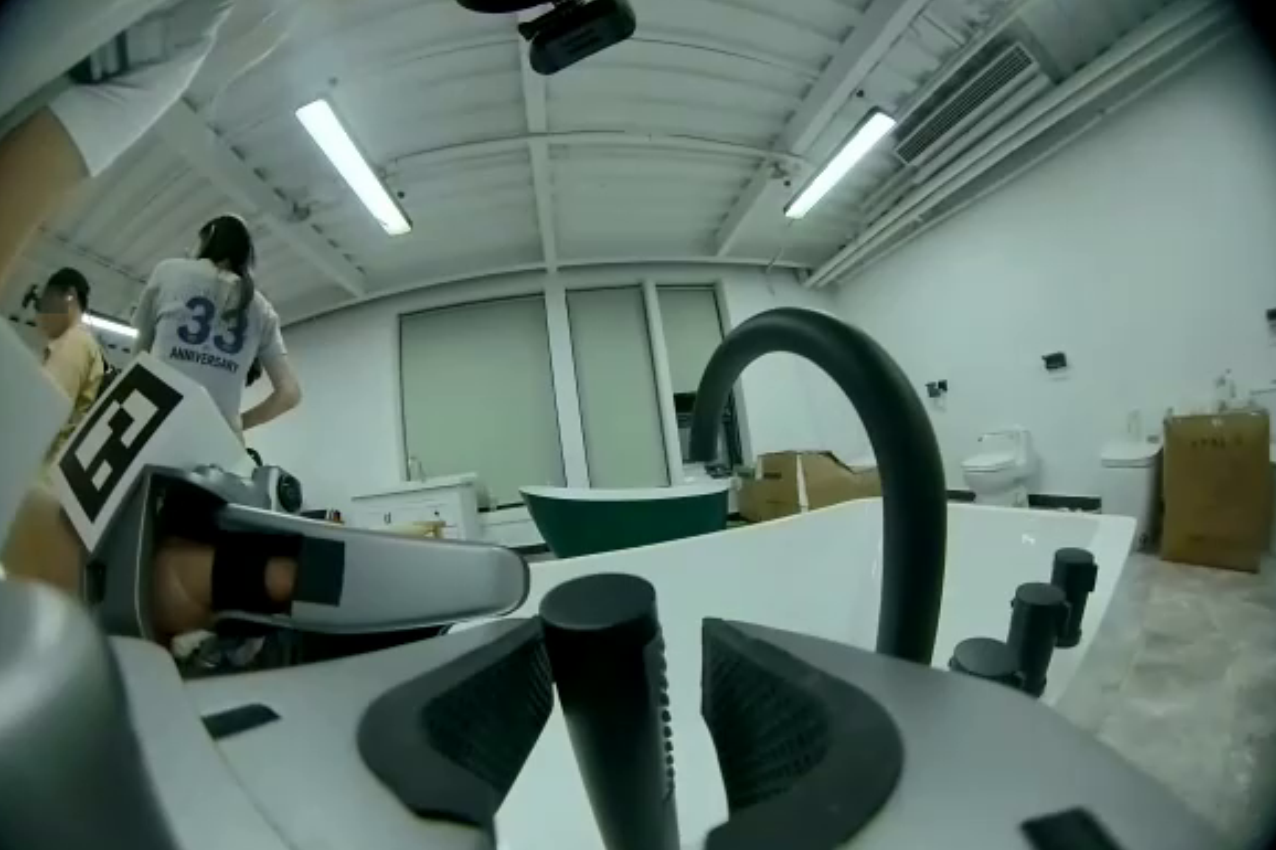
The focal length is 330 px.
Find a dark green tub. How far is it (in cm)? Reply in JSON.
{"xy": [617, 511], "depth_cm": 165.7}
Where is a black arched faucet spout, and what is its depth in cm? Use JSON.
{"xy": [915, 471], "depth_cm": 9.6}
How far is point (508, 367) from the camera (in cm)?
316.0
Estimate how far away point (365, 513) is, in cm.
229.9
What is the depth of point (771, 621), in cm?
75.6
